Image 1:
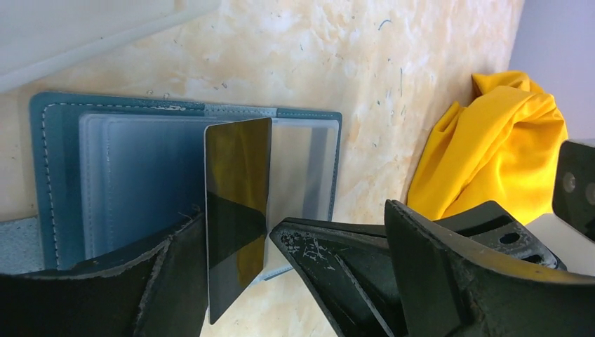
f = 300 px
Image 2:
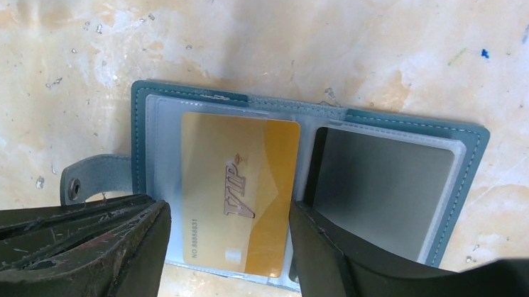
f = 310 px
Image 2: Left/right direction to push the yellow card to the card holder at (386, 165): right.
